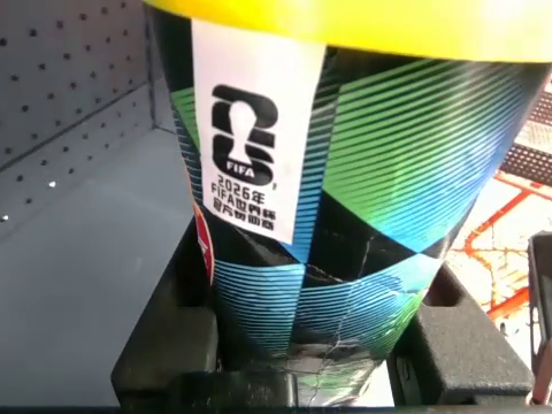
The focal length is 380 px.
Q: If you stretched a string from the spot at pixel x=5, y=270 straight to the spot at pixel x=117, y=176, how long would it be?
A) 0.25 metres
B) 0.12 metres
A: B
Q: camera distance: the spot at pixel x=5, y=270 less than the spot at pixel x=68, y=386?
A) No
B) Yes
A: A
Q: how far away is the spot at pixel x=117, y=176 from the camera in this shot
A) 0.21 metres
B) 0.81 metres
C) 0.51 metres
D) 0.33 metres
A: D
